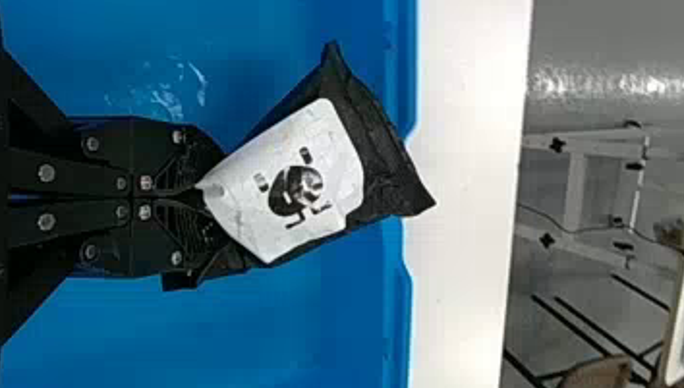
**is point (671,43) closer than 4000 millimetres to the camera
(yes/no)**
yes

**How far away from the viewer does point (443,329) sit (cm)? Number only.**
38.3

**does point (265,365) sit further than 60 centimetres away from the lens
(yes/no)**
no

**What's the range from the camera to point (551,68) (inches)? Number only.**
61.7

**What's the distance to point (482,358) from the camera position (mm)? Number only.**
422

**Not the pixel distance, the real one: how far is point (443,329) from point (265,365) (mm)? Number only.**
173

